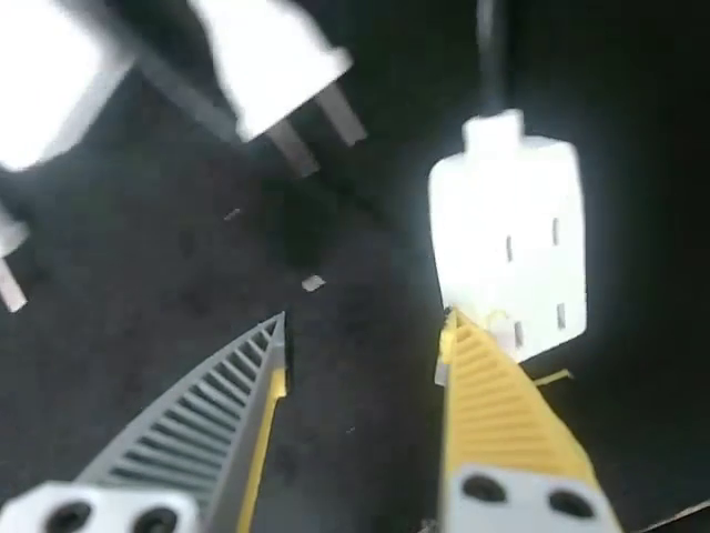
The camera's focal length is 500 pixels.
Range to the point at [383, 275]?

14.3 cm

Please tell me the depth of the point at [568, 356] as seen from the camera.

15.1 cm

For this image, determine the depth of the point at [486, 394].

9.6 cm

